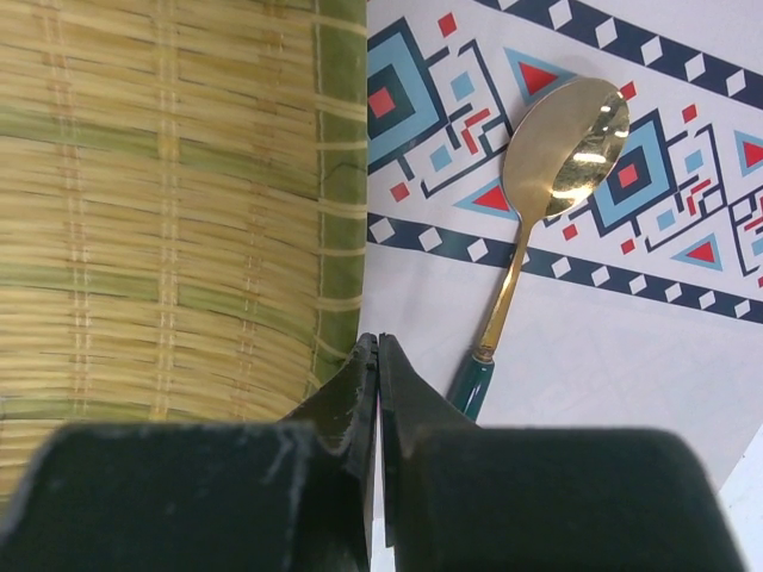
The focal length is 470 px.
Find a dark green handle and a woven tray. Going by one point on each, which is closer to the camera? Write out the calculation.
Dark green handle: pixel (470, 386), depth: about 18.4 cm
Woven tray: pixel (184, 136), depth: about 12.5 cm
Depths: 12.5 < 18.4
Closer to the camera: woven tray
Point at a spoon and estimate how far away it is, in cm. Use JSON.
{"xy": [568, 143], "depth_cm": 13.7}
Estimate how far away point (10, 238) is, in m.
0.131
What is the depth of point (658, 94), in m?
0.158
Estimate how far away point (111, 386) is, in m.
0.151
